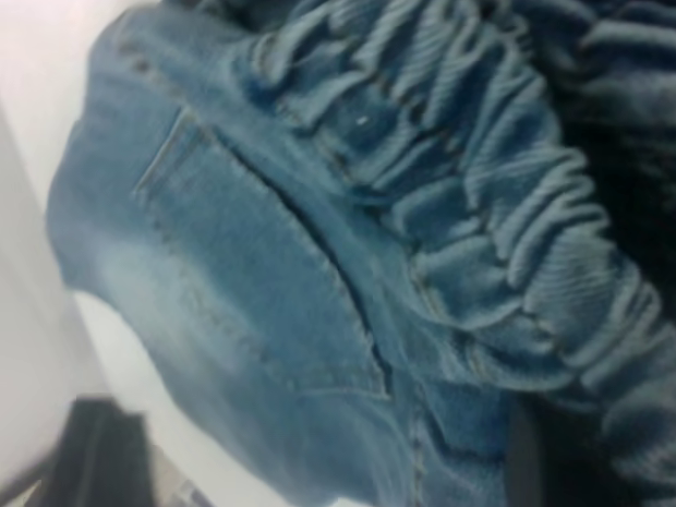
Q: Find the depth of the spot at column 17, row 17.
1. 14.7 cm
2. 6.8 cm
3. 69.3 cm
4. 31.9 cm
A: 4.
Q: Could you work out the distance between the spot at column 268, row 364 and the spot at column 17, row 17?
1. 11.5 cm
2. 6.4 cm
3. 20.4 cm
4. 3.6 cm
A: 3.
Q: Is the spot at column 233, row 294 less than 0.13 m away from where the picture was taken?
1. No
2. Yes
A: 1.
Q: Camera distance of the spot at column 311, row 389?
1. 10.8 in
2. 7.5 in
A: 1.
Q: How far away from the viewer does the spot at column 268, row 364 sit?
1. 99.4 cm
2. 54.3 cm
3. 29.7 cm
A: 3.
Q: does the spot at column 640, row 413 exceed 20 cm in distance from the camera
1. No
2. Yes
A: 1.
